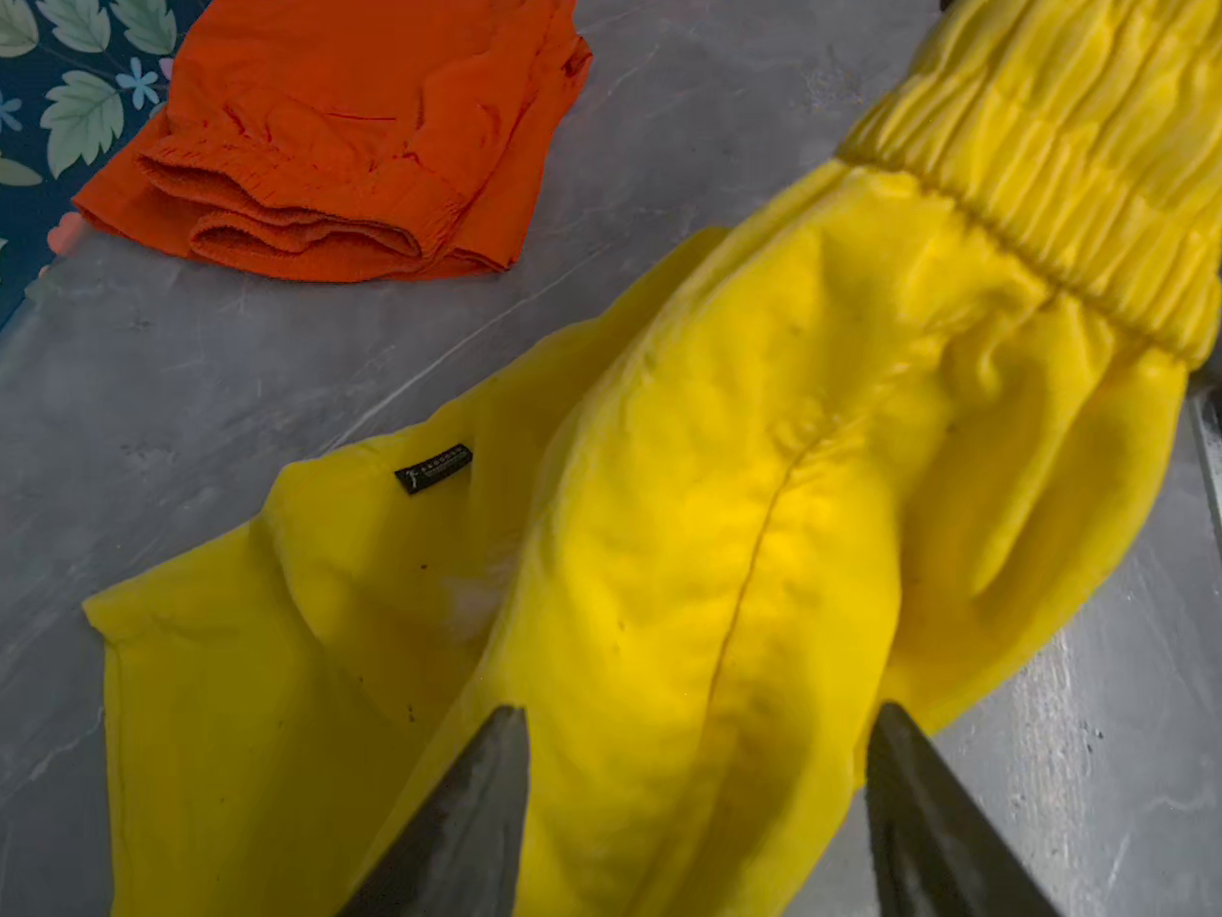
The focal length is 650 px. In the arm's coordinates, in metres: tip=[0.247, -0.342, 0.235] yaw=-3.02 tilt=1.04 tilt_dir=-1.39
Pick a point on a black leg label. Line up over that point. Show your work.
Black leg label: pixel (433, 468)
Spot straight below the gripper: (704, 755)
Gap right in the image ~ -0.151 m
Gap up in the image ~ 0.133 m
Image right, in the arm's axes = (cos(yaw), sin(yaw)) = (cos(-3.02), sin(-3.02)) = (-0.993, -0.121)
Image up, in the arm's axes = (-sin(yaw), cos(yaw)) = (0.121, -0.993)
Move = gap right * image right + gap up * image up = -0.151 * (-0.993, -0.121) + 0.133 * (0.121, -0.993) = (0.166, -0.114) m
Goal = tip + move = (0.247, -0.342) + (0.166, -0.114) = (0.413, -0.456) m
Length of the move = sqrt(0.166**2 + (-0.114)**2) = 0.201 m
Already lined up (within 0.02 m)? 0.201 >= 0.02, so no
